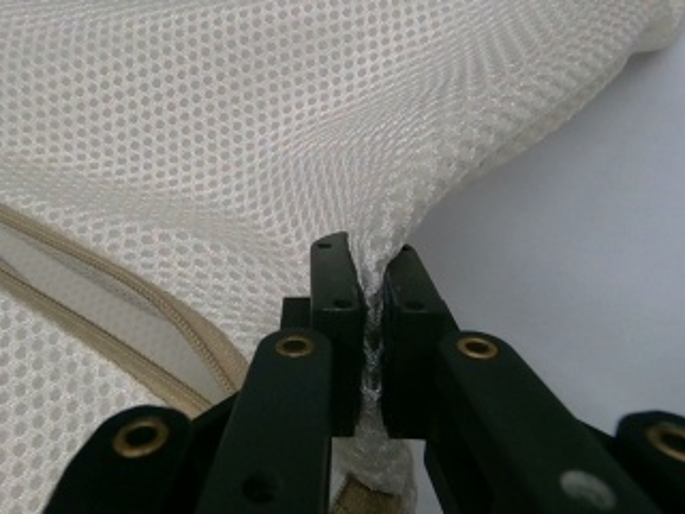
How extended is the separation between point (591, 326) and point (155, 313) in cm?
13.1

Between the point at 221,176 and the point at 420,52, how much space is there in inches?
3.43

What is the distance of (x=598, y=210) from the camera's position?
0.16m

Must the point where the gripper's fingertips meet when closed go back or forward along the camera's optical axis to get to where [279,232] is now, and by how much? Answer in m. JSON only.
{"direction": "forward", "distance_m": 0.037}

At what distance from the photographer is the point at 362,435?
0.09 meters

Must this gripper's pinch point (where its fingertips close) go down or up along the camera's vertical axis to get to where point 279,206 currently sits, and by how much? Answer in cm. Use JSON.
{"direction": "up", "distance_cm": 2.4}

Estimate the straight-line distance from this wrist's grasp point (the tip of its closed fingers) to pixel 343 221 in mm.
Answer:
22

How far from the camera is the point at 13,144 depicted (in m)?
0.18

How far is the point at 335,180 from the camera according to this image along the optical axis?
14.7 centimetres

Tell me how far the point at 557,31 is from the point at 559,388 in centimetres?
10.7

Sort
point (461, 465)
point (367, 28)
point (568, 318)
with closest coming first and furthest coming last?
point (461, 465) < point (568, 318) < point (367, 28)

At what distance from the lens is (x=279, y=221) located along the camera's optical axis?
0.15 m

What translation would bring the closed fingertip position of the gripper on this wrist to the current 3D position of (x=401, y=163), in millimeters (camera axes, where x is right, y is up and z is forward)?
(11, 29, 2)

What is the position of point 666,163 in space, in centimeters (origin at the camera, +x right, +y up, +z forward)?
(11.4, 3.3, 16.8)

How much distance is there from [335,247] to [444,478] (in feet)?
0.16

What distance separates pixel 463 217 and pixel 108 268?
4.76 inches

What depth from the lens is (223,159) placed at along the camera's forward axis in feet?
0.57

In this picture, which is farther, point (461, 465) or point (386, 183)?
point (386, 183)

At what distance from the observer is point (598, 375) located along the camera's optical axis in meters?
0.14

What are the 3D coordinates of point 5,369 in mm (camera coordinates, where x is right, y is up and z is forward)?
(-98, -33, 129)

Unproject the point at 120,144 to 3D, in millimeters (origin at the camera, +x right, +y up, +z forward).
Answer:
(-86, 44, 176)

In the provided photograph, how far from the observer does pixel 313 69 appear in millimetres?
179

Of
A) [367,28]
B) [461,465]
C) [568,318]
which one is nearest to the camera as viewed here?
[461,465]

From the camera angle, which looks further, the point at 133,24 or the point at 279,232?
the point at 133,24

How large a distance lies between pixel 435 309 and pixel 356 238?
0.03m

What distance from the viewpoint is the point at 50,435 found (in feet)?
0.38

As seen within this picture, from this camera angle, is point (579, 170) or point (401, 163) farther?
point (579, 170)
